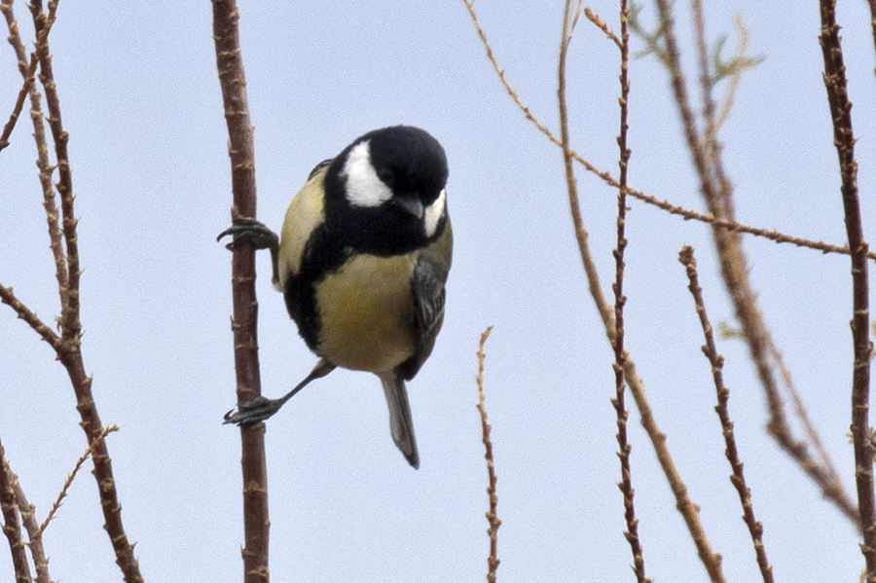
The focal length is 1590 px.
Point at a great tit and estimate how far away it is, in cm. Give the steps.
Location: (365, 266)
Edge pixels: (383, 128), (406, 458)
Apparent size = √((406 - 383)² + (458 - 128)²) = 331 px
Actual size ≈ 11.5 cm
Depth = focal length × actual size / apparent size = 1590 × 11.5 / 331 = 55.2 cm
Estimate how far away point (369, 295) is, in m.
0.549
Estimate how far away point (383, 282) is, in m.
0.550
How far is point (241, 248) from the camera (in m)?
0.504
